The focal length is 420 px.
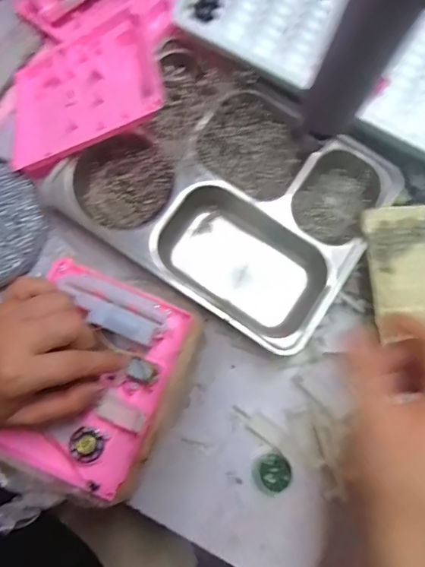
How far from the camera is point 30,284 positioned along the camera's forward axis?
0.318 meters

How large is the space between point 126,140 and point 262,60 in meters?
0.153

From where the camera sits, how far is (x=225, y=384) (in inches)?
15.96

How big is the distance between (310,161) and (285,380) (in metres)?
0.214

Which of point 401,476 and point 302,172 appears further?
point 302,172

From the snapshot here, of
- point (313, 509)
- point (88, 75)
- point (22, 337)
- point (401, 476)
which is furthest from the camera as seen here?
point (88, 75)

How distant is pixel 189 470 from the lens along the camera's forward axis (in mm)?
387

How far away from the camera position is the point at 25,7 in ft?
1.509

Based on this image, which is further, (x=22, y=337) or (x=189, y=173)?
(x=189, y=173)

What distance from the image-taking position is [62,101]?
1.390 feet

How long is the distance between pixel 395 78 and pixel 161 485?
1.422 ft

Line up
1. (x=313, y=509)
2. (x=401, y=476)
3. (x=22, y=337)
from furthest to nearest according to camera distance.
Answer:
(x=313, y=509) > (x=22, y=337) > (x=401, y=476)

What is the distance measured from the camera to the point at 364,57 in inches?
7.46

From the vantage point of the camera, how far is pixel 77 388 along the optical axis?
31.7 cm

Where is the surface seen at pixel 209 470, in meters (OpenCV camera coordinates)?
(-0.002, 0.170, 0.388)

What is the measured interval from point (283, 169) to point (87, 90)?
205 mm

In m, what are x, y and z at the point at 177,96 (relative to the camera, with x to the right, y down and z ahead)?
(-0.035, -0.185, 0.419)

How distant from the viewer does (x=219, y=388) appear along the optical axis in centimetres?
40.5

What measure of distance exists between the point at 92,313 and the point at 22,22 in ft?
1.120

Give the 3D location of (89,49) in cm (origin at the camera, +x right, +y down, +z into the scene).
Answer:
(-12.1, -22.9, 41.7)

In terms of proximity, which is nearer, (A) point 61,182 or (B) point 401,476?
(B) point 401,476

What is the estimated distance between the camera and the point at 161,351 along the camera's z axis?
372mm

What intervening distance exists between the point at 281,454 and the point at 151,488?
12.0cm
